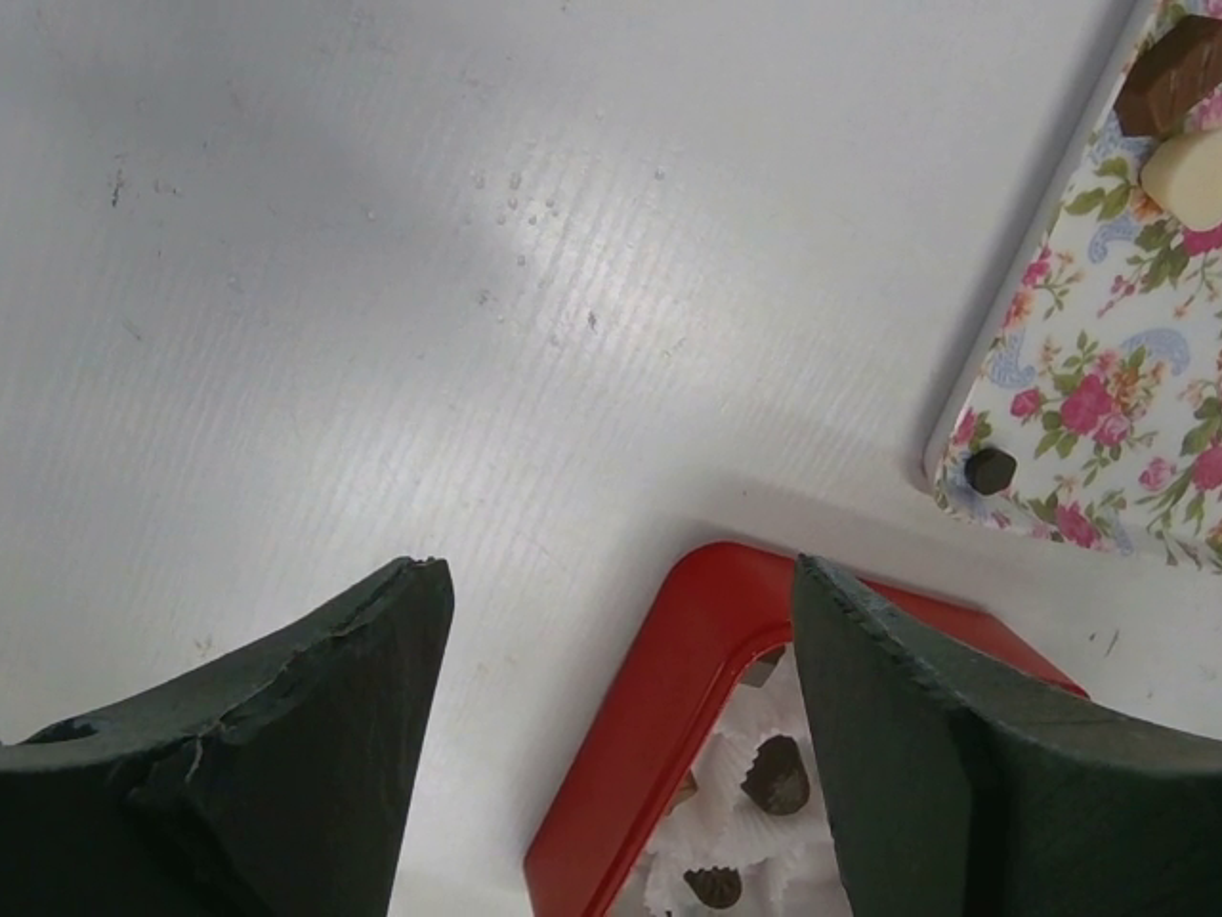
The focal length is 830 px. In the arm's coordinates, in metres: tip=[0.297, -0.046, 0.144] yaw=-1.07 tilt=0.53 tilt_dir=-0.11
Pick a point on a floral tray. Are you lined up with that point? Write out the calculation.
Floral tray: at (1186, 354)
Spot straight below the gripper: (489, 355)
Gap right in the picture ≈ 0.282 m
Gap up in the picture ≈ -0.024 m
Picture right, in the arm's axes = (cos(yaw), sin(yaw)) = (cos(-1.07), sin(-1.07)) = (0.480, -0.877)
Picture up, in the arm's axes = (-sin(yaw), cos(yaw)) = (0.877, 0.480)
Move = gap right × picture right + gap up × picture up = 0.282 × (0.480, -0.877) + (-0.024) × (0.877, 0.480) = (0.114, -0.259) m
Target = tip + move = (0.297, -0.046) + (0.114, -0.259) = (0.411, -0.305) m
Distance to move = √(0.114² + (-0.259)²) = 0.283 m
Lined up (within 0.02 m)? 0.283 ≥ 0.02, so no
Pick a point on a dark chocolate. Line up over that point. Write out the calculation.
Dark chocolate: at (1186, 65)
Spot straight below the gripper: (489, 355)
Gap right in the picture ≈ 0.228 m
Gap up in the picture ≈ 0.081 m
Picture right, in the arm's axes = (cos(yaw), sin(yaw)) = (cos(-1.07), sin(-1.07)) = (0.480, -0.877)
Picture up, in the arm's axes = (-sin(yaw), cos(yaw)) = (0.877, 0.480)
Move = gap right × picture right + gap up × picture up = 0.228 × (0.480, -0.877) + 0.081 × (0.877, 0.480) = (0.180, -0.161) m
Target = tip + move = (0.297, -0.046) + (0.180, -0.161) = (0.477, -0.207) m
Distance to move = √(0.180² + (-0.161)²) = 0.241 m
Lined up to begin with (within 0.02 m)? 0.241 ≥ 0.02, so no
